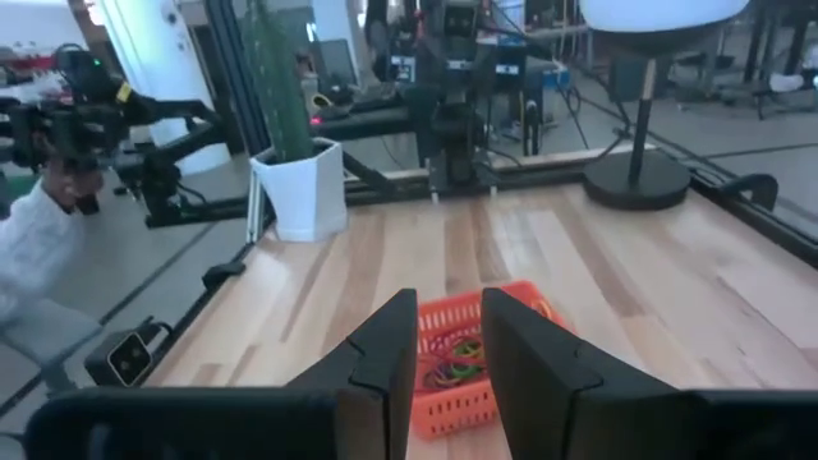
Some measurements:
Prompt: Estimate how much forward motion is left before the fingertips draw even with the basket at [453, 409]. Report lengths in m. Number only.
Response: 0.143

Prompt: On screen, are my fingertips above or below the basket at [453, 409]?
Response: above

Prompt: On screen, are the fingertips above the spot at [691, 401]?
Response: yes

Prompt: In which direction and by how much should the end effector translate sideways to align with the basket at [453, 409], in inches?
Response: 0.8 right

